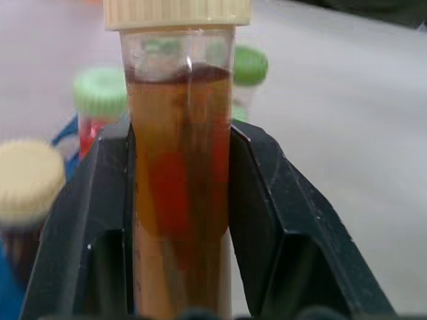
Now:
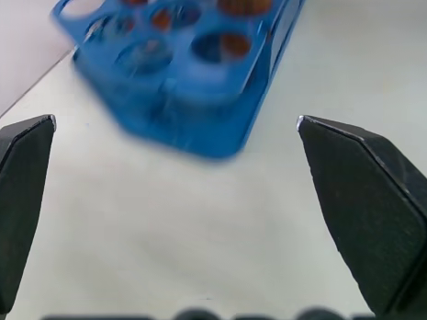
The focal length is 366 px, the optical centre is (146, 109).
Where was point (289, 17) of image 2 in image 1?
hidden
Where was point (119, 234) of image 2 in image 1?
out of view
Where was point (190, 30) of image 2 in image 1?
out of view
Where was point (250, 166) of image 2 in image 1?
out of view
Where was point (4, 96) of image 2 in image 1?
out of view
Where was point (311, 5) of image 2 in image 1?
hidden
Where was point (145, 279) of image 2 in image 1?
out of view
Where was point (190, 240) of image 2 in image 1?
out of view
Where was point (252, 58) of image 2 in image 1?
out of view
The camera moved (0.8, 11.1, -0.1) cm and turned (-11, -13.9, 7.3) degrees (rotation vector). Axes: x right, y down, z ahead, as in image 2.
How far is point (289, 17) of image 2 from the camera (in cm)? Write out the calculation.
Same point in image 1: hidden, so can't triangulate
Depth by eye ≈ 21.1 cm
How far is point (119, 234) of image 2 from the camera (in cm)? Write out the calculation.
Same point in image 1: out of view, so can't triangulate
Depth by eye ≈ 15.7 cm
